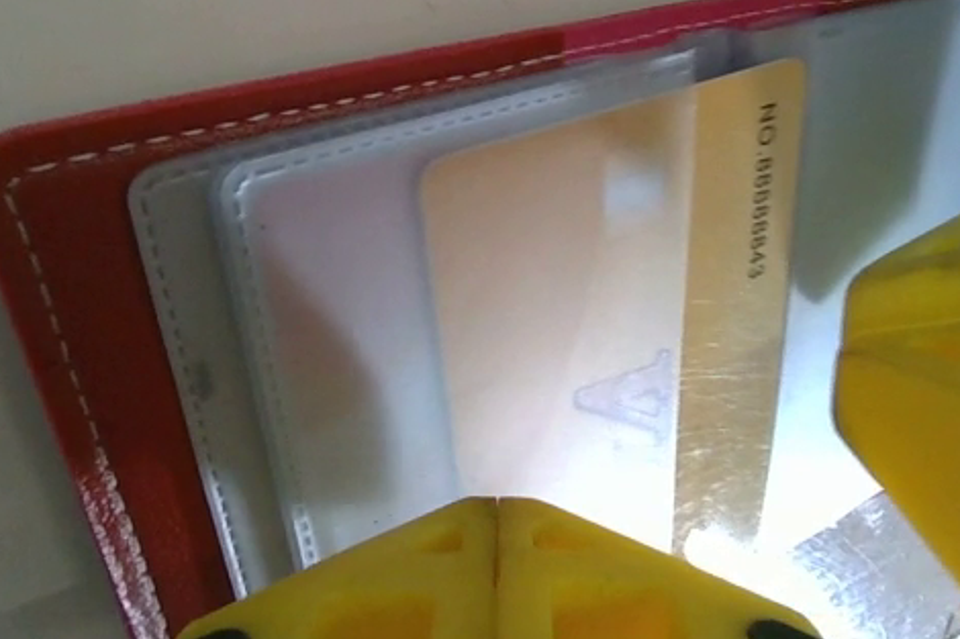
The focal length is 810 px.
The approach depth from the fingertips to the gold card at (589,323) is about 1.6 centimetres.
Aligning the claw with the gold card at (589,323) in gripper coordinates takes 1.1 centimetres to the right and 2.0 centimetres up.
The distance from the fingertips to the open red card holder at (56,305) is 5.4 centimetres.
